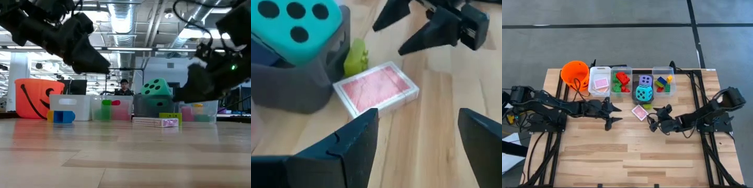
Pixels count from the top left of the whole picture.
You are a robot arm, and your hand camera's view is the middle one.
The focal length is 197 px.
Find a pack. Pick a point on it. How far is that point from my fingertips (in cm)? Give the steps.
Where the fingertips would meet: at (422, 117), depth ≈ 11.0 cm
Pack: at (376, 89), depth ≈ 25.0 cm
Forward = object depth - fingertip depth = 25.0 - 11.0 = 14.0 cm
Right of the fingertips ≈ -4.5 cm
Down from the fingertips ≈ -1.1 cm
Straight-line distance = √(forward² + right² + down²) = √(14.0² + (-4.5)² + (-1.1)²) = 14.7 cm
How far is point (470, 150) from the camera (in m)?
0.09
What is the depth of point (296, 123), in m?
0.23
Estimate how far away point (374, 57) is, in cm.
32.1
